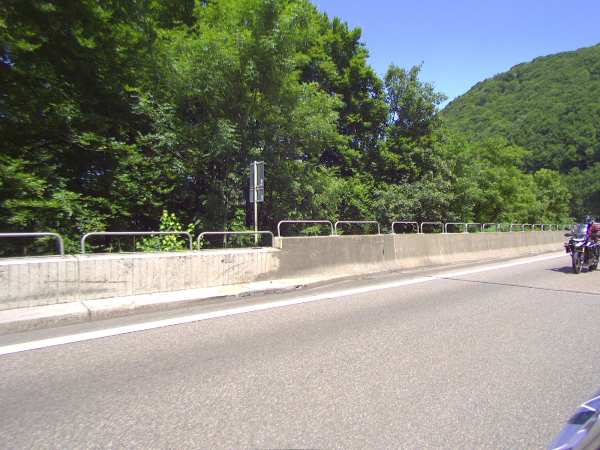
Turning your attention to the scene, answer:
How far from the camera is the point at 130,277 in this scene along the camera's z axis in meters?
6.74

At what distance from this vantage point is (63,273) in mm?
6040

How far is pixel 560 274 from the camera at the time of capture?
11.0m

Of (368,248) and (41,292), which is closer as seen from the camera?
(41,292)

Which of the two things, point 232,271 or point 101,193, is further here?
point 101,193

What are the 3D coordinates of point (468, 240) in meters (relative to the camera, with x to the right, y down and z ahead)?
(7.17, 0.64, 15.97)

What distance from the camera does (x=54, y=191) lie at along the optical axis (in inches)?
388

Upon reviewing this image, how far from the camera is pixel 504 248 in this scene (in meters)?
18.7

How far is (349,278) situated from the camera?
404 inches

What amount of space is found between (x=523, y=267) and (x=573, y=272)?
5.31ft

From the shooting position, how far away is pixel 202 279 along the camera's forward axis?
25.2 feet

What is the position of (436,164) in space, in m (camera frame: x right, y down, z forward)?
(8.63, -3.71, 23.68)

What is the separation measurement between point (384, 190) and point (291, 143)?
35.1 feet

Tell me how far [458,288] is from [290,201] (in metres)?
7.44

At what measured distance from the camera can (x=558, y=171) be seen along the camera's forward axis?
153 feet

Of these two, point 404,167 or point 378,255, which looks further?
point 404,167

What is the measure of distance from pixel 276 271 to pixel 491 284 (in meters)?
5.55

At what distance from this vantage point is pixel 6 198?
385 inches

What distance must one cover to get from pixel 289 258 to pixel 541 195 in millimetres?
46271

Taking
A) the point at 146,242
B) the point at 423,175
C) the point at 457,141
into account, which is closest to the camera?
the point at 146,242

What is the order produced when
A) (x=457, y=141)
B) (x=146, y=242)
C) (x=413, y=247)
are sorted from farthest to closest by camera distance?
(x=457, y=141)
(x=413, y=247)
(x=146, y=242)

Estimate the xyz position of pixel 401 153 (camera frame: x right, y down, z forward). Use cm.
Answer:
(681, -463, 2504)

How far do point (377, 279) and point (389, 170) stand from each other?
59.1 ft
